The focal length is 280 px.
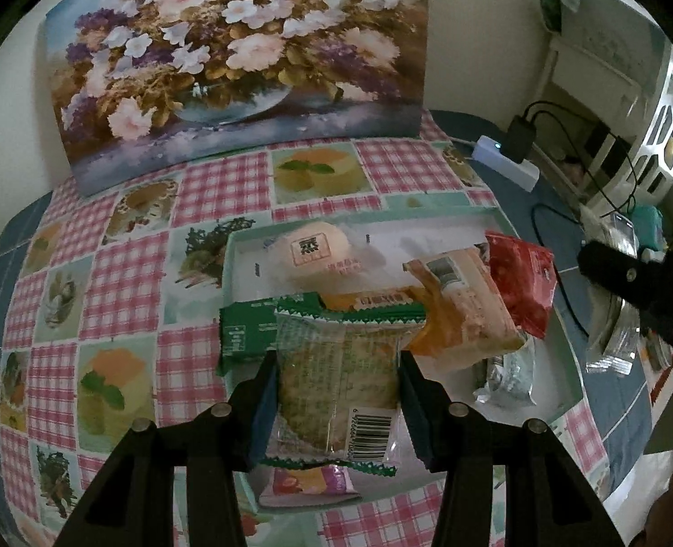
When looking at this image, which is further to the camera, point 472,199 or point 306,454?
point 472,199

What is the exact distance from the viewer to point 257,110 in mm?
329

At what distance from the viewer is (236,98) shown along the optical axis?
1.016ft

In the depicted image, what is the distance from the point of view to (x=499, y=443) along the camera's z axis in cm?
5.7

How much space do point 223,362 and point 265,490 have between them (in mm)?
92

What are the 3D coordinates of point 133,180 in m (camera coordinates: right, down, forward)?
(-0.325, -0.154, 0.339)

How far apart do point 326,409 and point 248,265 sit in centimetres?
17.3

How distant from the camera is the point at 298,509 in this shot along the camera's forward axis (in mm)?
130

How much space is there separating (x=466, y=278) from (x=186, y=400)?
23.4 centimetres

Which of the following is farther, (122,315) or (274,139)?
(274,139)

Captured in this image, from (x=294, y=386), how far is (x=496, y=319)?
0.127 meters

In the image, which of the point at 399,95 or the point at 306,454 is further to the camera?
the point at 399,95

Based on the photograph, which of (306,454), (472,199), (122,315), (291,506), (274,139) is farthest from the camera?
(274,139)

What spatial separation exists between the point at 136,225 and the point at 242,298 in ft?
0.675

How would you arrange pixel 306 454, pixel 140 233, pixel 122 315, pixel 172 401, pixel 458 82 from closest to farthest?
1. pixel 306 454
2. pixel 172 401
3. pixel 122 315
4. pixel 140 233
5. pixel 458 82

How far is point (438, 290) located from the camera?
177 millimetres

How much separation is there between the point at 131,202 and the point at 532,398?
537 millimetres

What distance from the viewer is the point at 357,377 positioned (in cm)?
9.6

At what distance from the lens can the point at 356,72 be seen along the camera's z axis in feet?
1.029

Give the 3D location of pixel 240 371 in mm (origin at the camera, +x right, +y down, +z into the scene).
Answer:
(-71, 72, 186)

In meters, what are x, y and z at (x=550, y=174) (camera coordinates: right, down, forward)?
(0.416, -0.199, 0.397)

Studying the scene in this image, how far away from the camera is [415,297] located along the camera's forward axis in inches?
7.77

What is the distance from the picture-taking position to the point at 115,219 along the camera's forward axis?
0.959 feet
